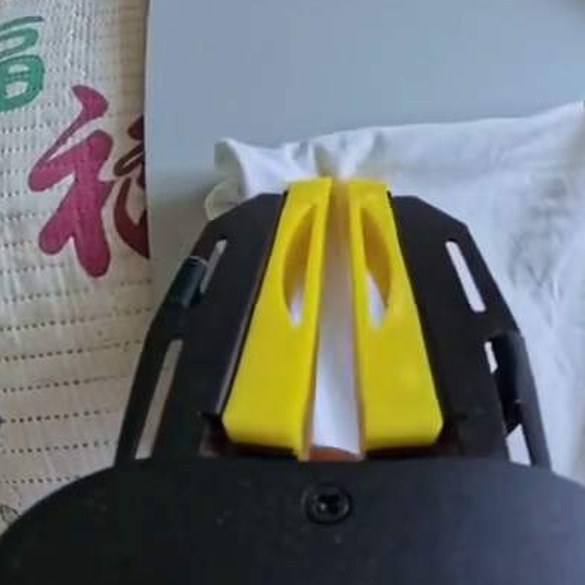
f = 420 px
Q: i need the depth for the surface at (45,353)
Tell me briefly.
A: Somewhere near 19.6 cm.
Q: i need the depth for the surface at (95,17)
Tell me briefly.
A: Somewhere near 24.9 cm.
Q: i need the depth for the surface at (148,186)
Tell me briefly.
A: Somewhere near 20.9 cm.
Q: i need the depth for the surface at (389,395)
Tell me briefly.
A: Somewhere near 7.2 cm.
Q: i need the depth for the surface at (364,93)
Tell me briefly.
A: Somewhere near 24.0 cm.
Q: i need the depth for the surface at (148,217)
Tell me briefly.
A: Somewhere near 20.5 cm.
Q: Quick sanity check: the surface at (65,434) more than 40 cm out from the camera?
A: no
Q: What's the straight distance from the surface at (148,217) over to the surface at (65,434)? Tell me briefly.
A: 11.6 cm
